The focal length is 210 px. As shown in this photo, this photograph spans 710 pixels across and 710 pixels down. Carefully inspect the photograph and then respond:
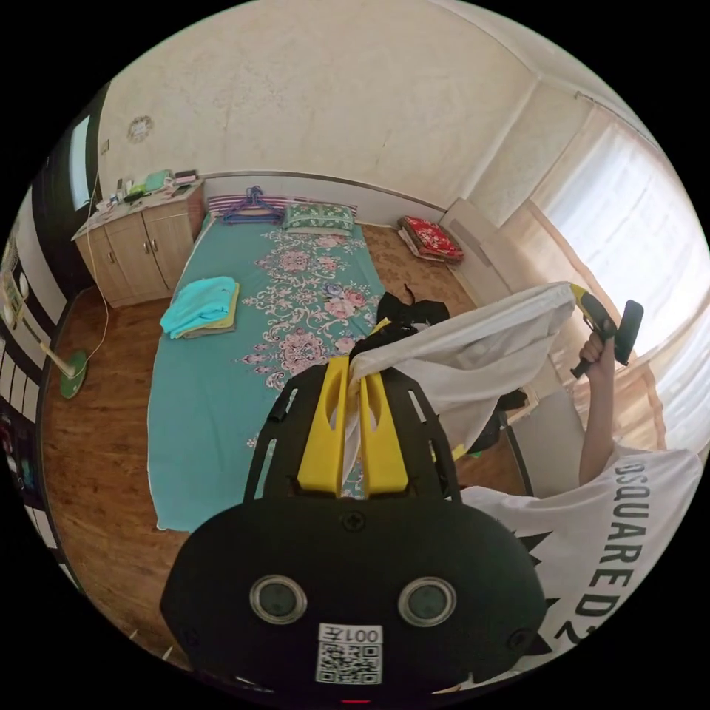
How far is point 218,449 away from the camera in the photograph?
2.302 feet

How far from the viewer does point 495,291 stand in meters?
1.753

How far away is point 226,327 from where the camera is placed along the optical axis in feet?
3.071

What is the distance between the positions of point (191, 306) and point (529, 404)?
8.344 feet

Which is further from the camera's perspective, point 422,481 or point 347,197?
point 347,197

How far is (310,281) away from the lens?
1316 millimetres

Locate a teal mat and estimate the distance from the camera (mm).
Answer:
(221, 356), 899 mm

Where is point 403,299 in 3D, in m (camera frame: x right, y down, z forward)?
(0.343, -0.464, 1.521)

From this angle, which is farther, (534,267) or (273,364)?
(534,267)

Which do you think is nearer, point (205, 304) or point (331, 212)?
point (205, 304)

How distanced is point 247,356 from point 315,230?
4.268ft

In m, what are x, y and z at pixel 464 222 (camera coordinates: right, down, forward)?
(1.216, -1.583, 1.903)

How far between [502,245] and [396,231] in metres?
1.173

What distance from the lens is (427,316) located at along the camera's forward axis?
1.391 metres

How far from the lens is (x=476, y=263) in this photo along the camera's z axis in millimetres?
1880

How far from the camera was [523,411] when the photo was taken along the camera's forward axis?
1442 millimetres

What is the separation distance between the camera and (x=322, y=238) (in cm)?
161.4

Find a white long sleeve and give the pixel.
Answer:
[473, 356]

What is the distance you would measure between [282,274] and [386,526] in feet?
4.841
